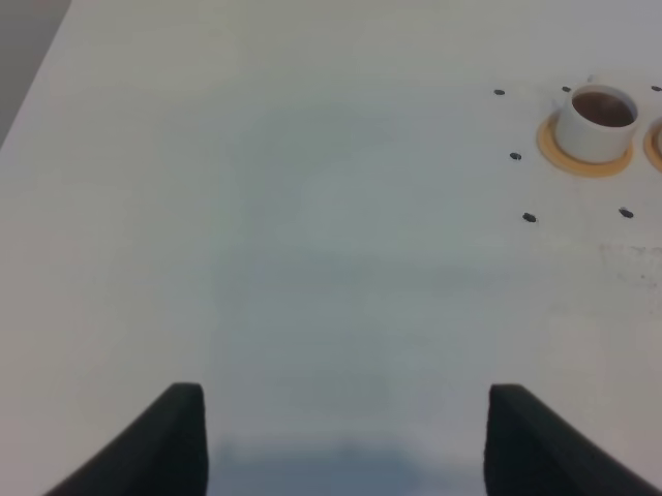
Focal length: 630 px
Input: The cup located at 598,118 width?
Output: Somewhere near 4.9 cm.
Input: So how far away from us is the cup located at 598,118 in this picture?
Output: Somewhere near 43.6 cm.
